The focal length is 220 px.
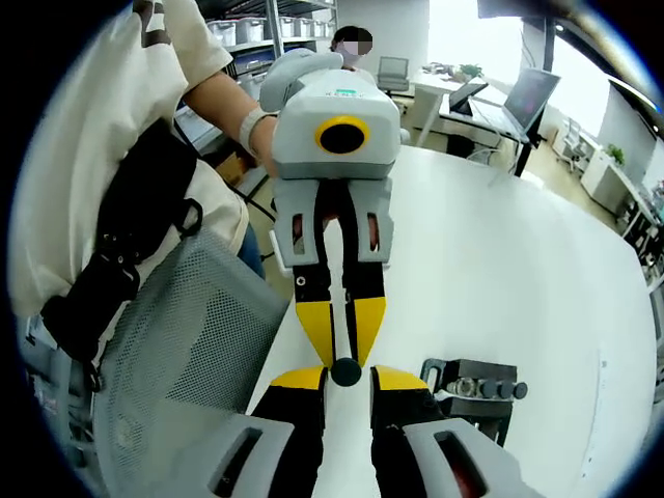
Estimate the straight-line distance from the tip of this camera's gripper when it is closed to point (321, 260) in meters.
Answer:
0.07

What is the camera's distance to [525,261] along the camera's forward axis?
0.29m

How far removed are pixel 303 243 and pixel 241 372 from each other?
0.23 meters

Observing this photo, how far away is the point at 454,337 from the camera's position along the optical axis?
238mm

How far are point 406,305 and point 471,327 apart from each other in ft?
0.31

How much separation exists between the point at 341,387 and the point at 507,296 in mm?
266

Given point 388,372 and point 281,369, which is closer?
point 388,372

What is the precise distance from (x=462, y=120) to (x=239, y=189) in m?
1.53

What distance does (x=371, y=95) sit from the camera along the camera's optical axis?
0.08m

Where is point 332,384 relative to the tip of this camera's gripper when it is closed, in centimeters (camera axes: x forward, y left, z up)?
(9.6, 1.6, -7.6)

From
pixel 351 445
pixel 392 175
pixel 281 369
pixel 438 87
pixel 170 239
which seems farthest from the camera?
pixel 438 87

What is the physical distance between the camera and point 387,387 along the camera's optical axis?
0.278 feet

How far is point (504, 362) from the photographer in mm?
207

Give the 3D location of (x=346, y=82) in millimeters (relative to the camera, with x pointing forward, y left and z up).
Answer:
(85, -2, 93)

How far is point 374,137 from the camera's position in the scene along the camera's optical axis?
0.10 metres

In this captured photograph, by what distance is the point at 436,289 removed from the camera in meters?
0.28

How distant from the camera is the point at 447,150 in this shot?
1.60 meters

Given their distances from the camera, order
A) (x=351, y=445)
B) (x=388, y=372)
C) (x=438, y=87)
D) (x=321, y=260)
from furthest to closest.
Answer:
(x=438, y=87), (x=351, y=445), (x=321, y=260), (x=388, y=372)

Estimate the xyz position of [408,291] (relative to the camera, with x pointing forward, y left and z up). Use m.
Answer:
(0.280, -0.087, -0.037)

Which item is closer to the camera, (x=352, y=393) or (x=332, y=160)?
(x=332, y=160)

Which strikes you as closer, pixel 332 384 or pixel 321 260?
pixel 321 260

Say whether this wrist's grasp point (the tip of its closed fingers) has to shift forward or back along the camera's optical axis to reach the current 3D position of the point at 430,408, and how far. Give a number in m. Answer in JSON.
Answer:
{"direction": "back", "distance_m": 0.063}

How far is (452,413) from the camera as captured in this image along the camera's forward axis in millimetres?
155

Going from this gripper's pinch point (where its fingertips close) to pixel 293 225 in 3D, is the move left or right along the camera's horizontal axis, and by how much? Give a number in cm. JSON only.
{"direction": "left", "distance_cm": 3.5}

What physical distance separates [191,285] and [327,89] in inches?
8.57

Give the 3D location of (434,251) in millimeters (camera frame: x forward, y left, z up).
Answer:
(312, -138, 17)

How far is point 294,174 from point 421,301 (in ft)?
0.73
